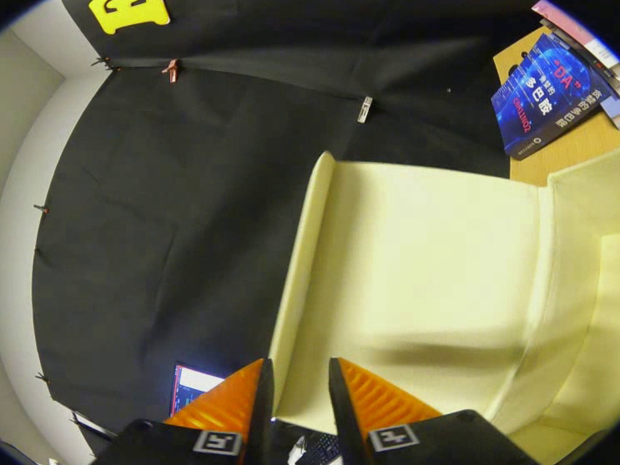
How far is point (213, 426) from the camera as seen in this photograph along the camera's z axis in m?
0.071

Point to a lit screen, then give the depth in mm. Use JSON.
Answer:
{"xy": [193, 384], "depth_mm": 648}

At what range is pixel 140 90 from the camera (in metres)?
0.863

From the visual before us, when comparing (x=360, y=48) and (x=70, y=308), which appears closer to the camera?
(x=360, y=48)

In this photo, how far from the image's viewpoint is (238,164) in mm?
826

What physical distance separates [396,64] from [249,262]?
2.759ft

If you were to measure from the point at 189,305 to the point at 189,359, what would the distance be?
243mm

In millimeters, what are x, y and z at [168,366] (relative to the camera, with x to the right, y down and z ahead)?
(-527, 567, 803)

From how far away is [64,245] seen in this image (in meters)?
0.808

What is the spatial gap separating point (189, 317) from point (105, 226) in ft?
1.704

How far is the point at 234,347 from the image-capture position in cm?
80.6

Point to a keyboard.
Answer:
(316, 453)

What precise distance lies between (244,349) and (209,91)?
106.6 centimetres

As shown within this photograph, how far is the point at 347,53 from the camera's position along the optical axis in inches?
26.04

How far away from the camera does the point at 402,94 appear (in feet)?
2.429

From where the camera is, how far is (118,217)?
84.1 cm

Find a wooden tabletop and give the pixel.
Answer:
[585,146]

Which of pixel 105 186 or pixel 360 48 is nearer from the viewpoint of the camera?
pixel 360 48

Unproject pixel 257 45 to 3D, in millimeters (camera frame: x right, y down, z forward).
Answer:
(-163, -710, 685)
